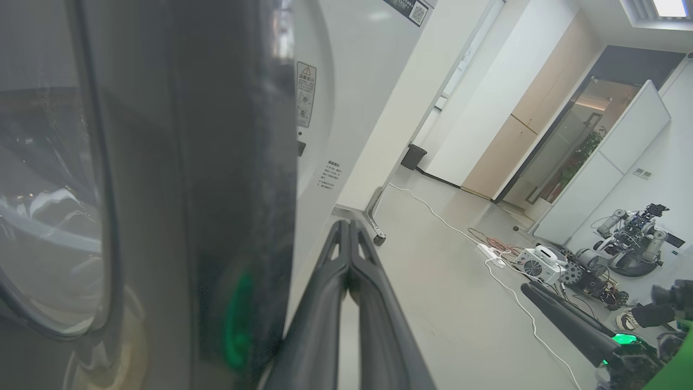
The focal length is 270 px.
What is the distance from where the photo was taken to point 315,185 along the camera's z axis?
16.52 inches

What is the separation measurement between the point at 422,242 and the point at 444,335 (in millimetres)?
720

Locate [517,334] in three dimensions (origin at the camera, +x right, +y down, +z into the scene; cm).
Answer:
(80.4, 59.4, 120.1)

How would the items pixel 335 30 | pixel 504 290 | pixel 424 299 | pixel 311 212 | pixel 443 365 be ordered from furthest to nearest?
1. pixel 504 290
2. pixel 424 299
3. pixel 443 365
4. pixel 311 212
5. pixel 335 30

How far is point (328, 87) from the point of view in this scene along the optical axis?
358mm

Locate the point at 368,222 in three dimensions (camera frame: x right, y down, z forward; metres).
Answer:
(0.128, 0.082, 1.456)

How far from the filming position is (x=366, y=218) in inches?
56.43

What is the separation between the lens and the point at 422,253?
151.9 centimetres

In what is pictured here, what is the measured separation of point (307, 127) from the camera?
38.2cm

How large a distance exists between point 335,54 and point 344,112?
0.07 m

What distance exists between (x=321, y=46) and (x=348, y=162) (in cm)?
16.1

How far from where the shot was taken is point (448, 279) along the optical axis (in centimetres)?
138.1

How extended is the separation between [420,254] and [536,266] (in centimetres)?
100.8

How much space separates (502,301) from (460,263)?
0.983 ft

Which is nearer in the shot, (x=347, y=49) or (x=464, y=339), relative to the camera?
(x=347, y=49)

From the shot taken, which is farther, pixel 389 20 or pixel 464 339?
pixel 464 339

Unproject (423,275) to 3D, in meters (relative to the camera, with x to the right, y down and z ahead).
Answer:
(0.385, 0.337, 1.301)

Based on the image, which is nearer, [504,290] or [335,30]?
[335,30]

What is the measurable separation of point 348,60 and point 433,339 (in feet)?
3.08

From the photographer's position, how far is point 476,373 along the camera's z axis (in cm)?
88.6

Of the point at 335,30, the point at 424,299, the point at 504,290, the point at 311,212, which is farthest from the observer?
the point at 504,290

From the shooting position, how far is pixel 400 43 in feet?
1.11

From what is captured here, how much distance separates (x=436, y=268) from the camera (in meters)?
1.41
